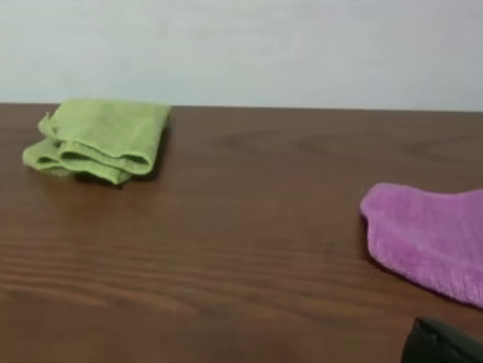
Q: To grab the green cloth at [103, 133], should the gripper move toward the left or right side of the image?
A: left
Q: If only the right half of the picture were blacked out, would the green cloth at [103, 133] be mostly blacked out too?
A: no
